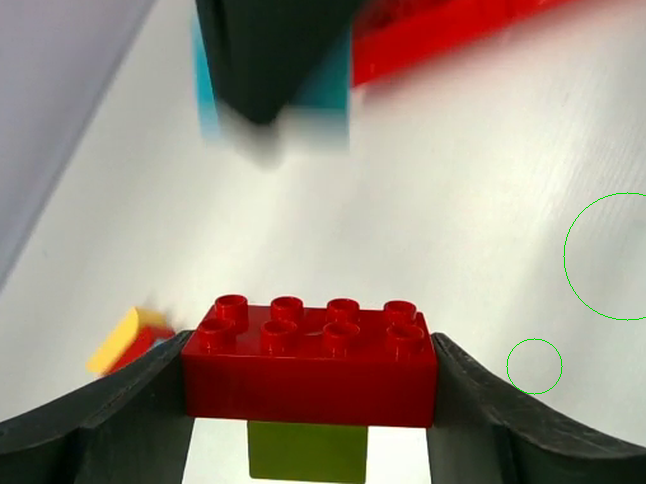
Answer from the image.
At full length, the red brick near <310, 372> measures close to 0.063 metres.
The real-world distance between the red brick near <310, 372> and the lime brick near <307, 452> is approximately 0.024 metres.
